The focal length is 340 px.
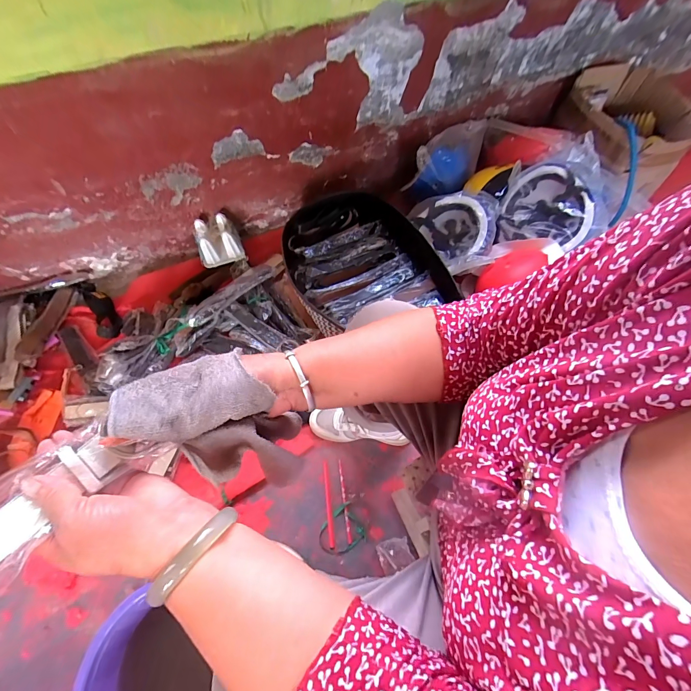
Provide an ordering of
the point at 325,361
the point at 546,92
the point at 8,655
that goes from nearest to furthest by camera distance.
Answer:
the point at 325,361 < the point at 8,655 < the point at 546,92

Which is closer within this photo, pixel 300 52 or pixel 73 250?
pixel 300 52

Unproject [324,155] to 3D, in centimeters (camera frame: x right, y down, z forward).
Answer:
(-6.1, -54.9, 98.8)

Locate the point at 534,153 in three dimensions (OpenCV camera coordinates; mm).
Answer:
(556, -565, 1006)

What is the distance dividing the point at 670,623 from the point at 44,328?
121.3 centimetres

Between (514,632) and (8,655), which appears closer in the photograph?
(514,632)

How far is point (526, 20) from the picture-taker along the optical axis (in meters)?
0.863

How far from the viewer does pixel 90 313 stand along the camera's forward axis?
0.996m

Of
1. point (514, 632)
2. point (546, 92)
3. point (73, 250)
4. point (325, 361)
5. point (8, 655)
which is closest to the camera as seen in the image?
point (514, 632)

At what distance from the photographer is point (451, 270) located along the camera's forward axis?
92.7cm

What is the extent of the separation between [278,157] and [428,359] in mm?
850

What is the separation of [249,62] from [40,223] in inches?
25.60

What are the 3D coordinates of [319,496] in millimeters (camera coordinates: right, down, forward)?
(-59, 344, 782)

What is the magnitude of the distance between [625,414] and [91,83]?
3.232 ft

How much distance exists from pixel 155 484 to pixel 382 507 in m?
0.589

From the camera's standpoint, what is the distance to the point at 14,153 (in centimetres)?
72.8

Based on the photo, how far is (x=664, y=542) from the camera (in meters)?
0.160

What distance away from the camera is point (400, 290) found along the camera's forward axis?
0.865m

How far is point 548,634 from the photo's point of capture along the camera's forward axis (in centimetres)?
18.1

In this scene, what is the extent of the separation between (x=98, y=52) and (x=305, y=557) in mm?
1098

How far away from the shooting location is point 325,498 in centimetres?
76.9

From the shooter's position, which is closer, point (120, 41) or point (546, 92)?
point (120, 41)

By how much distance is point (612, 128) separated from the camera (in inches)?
38.09
